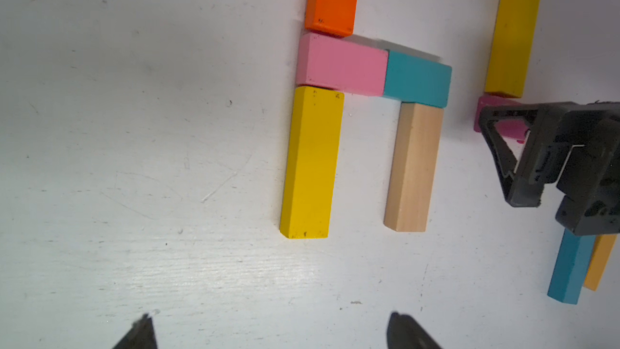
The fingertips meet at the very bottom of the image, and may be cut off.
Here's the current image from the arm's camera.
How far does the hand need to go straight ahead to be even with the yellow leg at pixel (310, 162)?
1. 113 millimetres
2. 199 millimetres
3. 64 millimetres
1. 113 millimetres
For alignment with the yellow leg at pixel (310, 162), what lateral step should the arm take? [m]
Right 0.020 metres.
